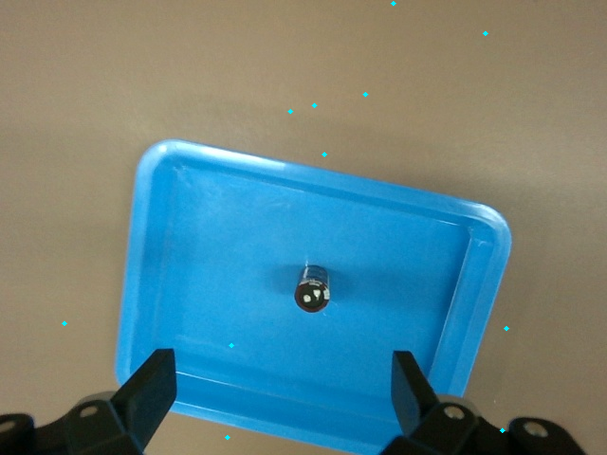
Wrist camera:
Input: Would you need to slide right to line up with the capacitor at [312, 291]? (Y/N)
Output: Y
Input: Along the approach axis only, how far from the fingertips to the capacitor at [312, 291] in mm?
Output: 148
